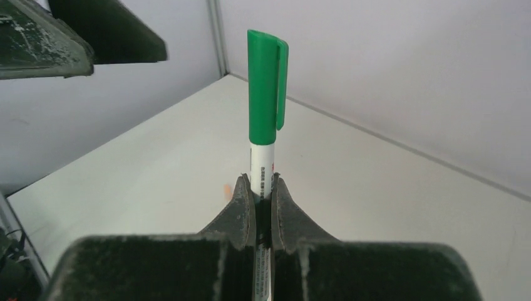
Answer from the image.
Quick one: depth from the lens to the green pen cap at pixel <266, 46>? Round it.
Approx. 9 centimeters
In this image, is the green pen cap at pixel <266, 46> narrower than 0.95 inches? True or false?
True
